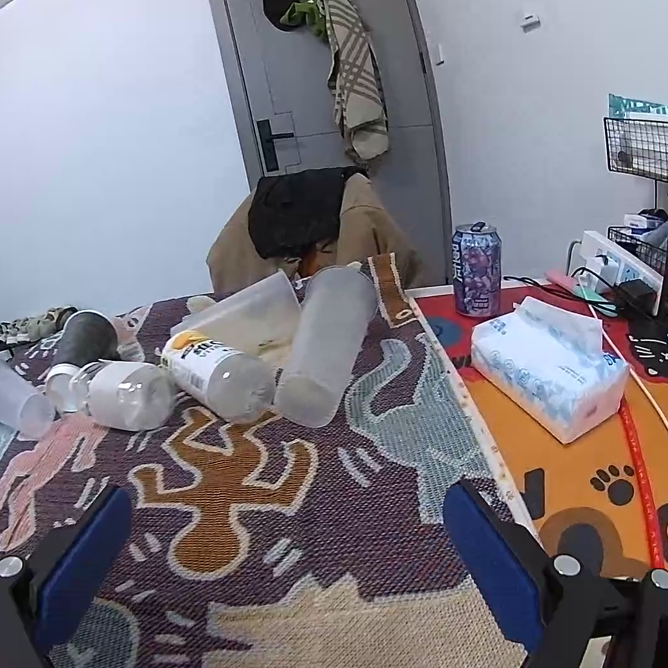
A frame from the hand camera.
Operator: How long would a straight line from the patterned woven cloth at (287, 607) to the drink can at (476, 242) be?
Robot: The patterned woven cloth at (287, 607) and the drink can at (476, 242) sit about 425 mm from each other.
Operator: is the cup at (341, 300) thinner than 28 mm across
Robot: No
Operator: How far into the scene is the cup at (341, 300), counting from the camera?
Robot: The cup at (341, 300) appears at a camera distance of 406 mm.
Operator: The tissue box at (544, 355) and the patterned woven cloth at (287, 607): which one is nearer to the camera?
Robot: Of the tissue box at (544, 355) and the patterned woven cloth at (287, 607), the one in front from the camera's view is the patterned woven cloth.
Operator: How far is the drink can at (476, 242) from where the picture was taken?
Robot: From the lens, the drink can at (476, 242) is about 413 mm away.
